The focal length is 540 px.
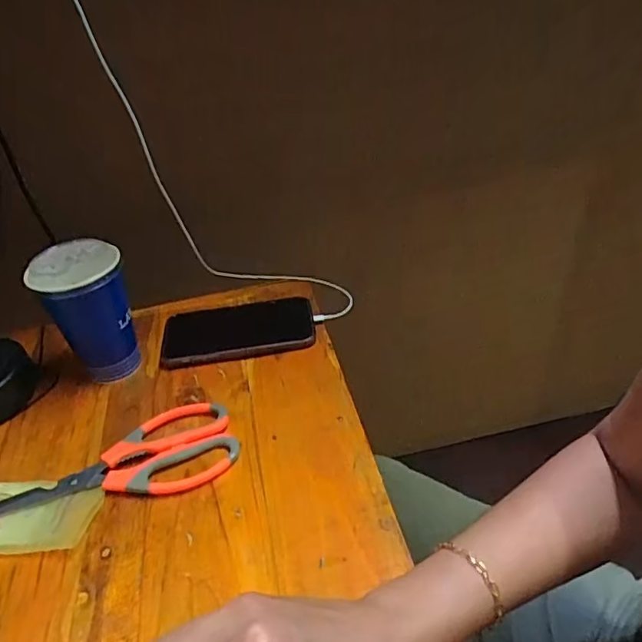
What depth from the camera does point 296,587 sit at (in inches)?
13.39

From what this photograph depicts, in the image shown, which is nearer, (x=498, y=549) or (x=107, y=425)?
(x=498, y=549)

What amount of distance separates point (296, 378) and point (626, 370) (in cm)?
90.3

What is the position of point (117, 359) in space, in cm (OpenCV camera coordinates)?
(-19.2, 3.6, 50.5)

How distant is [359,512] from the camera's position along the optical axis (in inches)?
14.71

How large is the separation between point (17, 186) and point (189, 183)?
6.17 inches

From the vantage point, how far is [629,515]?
0.334 m

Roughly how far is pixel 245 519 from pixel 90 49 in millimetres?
394

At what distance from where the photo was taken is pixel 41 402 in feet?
1.617

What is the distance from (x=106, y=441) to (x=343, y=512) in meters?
0.214

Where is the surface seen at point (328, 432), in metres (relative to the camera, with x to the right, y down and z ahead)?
(0.006, 0.091, 0.439)

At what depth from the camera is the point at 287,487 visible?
399 mm

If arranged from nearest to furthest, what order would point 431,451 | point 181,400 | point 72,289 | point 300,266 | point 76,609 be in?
1. point 76,609
2. point 72,289
3. point 181,400
4. point 300,266
5. point 431,451

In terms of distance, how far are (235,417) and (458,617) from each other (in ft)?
0.786

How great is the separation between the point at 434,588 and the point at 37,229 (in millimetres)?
471

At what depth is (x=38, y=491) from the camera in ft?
1.350

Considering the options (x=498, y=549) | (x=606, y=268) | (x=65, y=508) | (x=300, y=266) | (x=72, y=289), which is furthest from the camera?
(x=606, y=268)

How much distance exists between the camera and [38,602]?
0.347 metres

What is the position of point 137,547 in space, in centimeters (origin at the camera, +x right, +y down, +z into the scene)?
(-12.7, 15.6, 37.1)

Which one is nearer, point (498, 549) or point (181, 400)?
point (498, 549)

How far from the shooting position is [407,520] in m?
0.588

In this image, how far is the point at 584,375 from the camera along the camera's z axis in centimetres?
110.4

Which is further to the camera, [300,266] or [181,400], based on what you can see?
[300,266]
